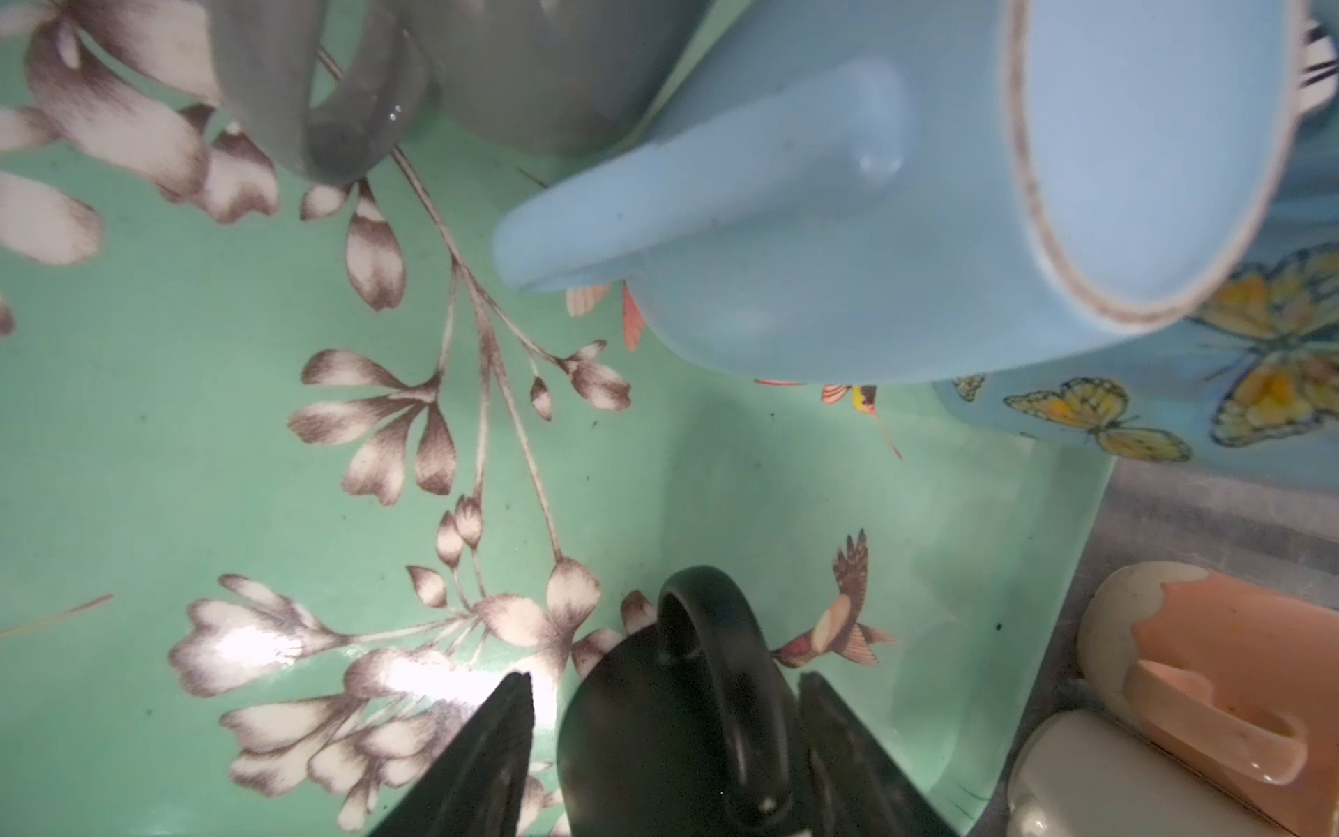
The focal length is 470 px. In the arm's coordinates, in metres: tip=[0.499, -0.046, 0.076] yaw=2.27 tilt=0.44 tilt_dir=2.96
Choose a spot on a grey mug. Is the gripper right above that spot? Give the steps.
Grey mug: at (551, 74)
Where the gripper would land: (592, 555)
Gap right in the image ≈ -0.013 m
Gap up in the image ≈ 0.113 m
Image right, in the arm's axes = (cos(yaw), sin(yaw)) = (cos(2.27), sin(2.27)) = (-0.644, 0.765)
Image up, in the arm's axes = (-sin(yaw), cos(yaw)) = (-0.765, -0.644)
Move = gap right × image right + gap up × image up = -0.013 × (-0.644, 0.765) + 0.113 × (-0.765, -0.644) = (-0.078, -0.083) m
Goal = tip + move = (0.499, -0.046) + (-0.078, -0.083) = (0.421, -0.129) m
Distance to move = √((-0.078)² + (-0.083)²) = 0.114 m
Lined up (within 0.02 m)? 0.114 ≥ 0.02, so no
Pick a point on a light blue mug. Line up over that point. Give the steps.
Light blue mug: at (950, 187)
Where the gripper would land: (592, 555)
Gap right in the image ≈ 0.021 m
Gap up in the image ≈ 0.082 m
Image right, in the arm's axes = (cos(yaw), sin(yaw)) = (cos(2.27), sin(2.27)) = (-0.644, 0.765)
Image up, in the arm's axes = (-sin(yaw), cos(yaw)) = (-0.765, -0.644)
Move = gap right × image right + gap up × image up = 0.021 × (-0.644, 0.765) + 0.082 × (-0.765, -0.644) = (-0.076, -0.037) m
Goal = tip + move = (0.499, -0.046) + (-0.076, -0.037) = (0.423, -0.083) m
Distance to move = √((-0.076)² + (-0.037)²) = 0.085 m
Lined up before moving (within 0.02 m)? 0.085 ≥ 0.02, so no
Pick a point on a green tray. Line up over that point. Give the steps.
Green tray: at (206, 707)
Where the gripper would land: (592, 555)
Gap right in the image ≈ -0.104 m
Gap up in the image ≈ -0.025 m
Image right, in the arm's axes = (cos(yaw), sin(yaw)) = (cos(2.27), sin(2.27)) = (-0.644, 0.765)
Image up, in the arm's axes = (-sin(yaw), cos(yaw)) = (-0.765, -0.644)
Move = gap right × image right + gap up × image up = -0.104 × (-0.644, 0.765) + (-0.025) × (-0.765, -0.644) = (0.086, -0.063) m
Goal = tip + move = (0.499, -0.046) + (0.086, -0.063) = (0.585, -0.109) m
Distance to move = √(0.086² + (-0.063)²) = 0.107 m
Lined up before moving (within 0.02 m)? 0.107 ≥ 0.02, so no
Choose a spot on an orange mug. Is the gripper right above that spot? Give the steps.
Orange mug: at (1206, 658)
Where the gripper would land: (592, 555)
Gap right in the image ≈ 0.266 m
Gap up in the image ≈ -0.068 m
Image right, in the arm's axes = (cos(yaw), sin(yaw)) = (cos(2.27), sin(2.27)) = (-0.644, 0.765)
Image up, in the arm's axes = (-sin(yaw), cos(yaw)) = (-0.765, -0.644)
Move = gap right × image right + gap up × image up = 0.266 × (-0.644, 0.765) + (-0.068) × (-0.765, -0.644) = (-0.119, 0.247) m
Goal = tip + move = (0.499, -0.046) + (-0.119, 0.247) = (0.380, 0.201) m
Distance to move = √((-0.119)² + 0.247²) = 0.274 m
Lined up (within 0.02 m)? 0.274 ≥ 0.02, so no
